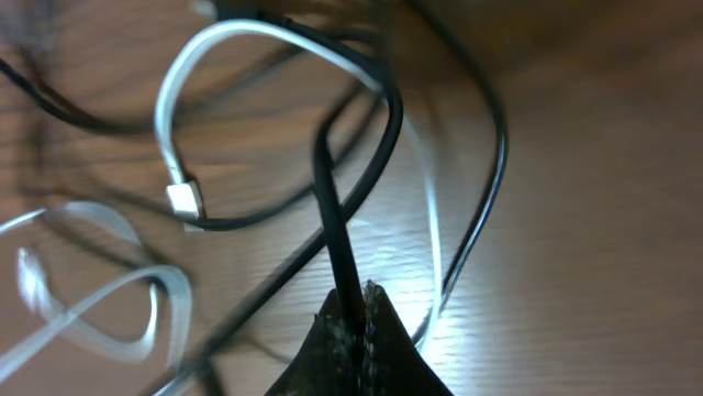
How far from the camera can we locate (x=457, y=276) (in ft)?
0.528

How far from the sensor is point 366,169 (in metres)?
0.154

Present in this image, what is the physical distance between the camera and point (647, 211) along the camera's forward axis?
5.38 inches

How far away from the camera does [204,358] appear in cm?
20.9

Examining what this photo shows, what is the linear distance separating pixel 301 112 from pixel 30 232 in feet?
0.604

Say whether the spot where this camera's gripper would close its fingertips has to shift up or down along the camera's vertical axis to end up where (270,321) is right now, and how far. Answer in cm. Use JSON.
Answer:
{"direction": "down", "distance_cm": 3.2}

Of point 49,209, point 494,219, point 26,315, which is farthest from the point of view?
point 26,315

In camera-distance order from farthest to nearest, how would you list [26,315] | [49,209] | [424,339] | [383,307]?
1. [26,315]
2. [49,209]
3. [424,339]
4. [383,307]

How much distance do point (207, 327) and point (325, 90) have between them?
148mm

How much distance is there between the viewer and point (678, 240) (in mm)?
138

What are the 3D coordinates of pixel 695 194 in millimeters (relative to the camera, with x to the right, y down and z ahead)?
(129, -1, 132)

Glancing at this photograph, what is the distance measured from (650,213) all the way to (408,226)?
9.3cm

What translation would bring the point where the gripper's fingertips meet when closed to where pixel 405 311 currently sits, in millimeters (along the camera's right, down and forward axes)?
(28, 21, 77)

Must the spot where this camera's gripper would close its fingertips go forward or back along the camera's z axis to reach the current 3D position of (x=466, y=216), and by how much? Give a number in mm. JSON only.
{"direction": "forward", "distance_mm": 57}

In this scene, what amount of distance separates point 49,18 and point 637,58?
244 millimetres

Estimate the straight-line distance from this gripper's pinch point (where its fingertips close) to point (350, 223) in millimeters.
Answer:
73

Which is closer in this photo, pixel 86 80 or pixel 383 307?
pixel 383 307

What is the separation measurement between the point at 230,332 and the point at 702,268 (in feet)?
0.718

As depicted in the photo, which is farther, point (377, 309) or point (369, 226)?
point (369, 226)

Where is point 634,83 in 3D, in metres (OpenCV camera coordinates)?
(0.101, -0.040, 0.125)

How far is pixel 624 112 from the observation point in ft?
0.421

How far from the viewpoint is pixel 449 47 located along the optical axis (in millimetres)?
134

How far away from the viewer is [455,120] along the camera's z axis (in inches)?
5.56

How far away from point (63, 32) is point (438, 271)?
0.675 feet

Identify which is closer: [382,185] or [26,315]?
[382,185]

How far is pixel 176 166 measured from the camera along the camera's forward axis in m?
0.172

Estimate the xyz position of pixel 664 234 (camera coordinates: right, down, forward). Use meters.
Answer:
(0.123, 0.015, 0.138)
